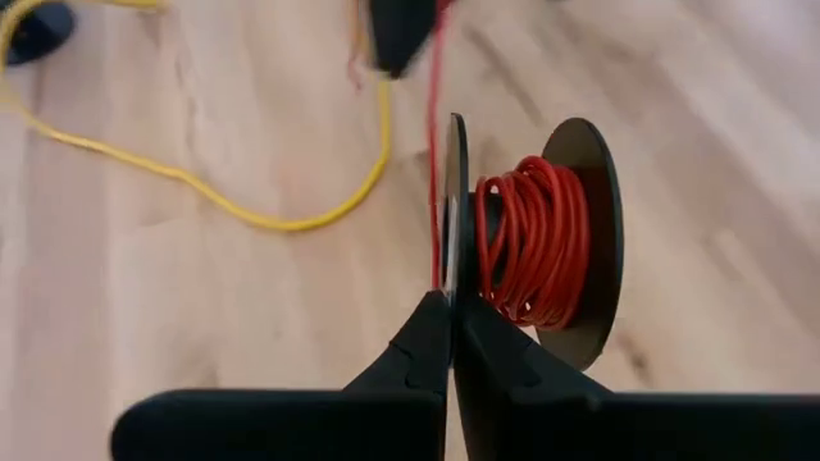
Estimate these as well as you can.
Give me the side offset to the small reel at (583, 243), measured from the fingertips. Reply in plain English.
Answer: The left-right offset of the small reel at (583, 243) with respect to the end effector is 33 mm right.
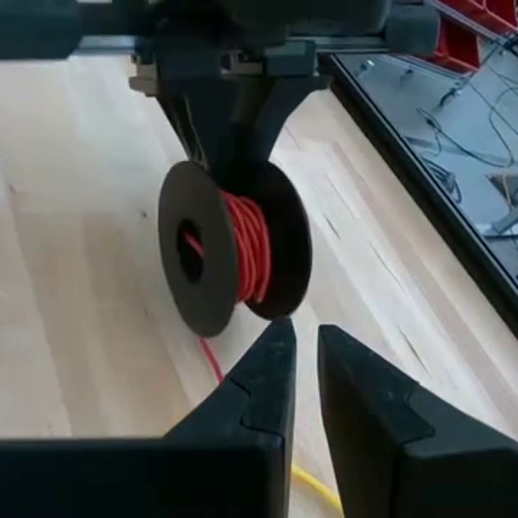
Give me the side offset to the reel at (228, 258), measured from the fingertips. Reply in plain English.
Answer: The left-right offset of the reel at (228, 258) with respect to the end effector is 23 mm left.
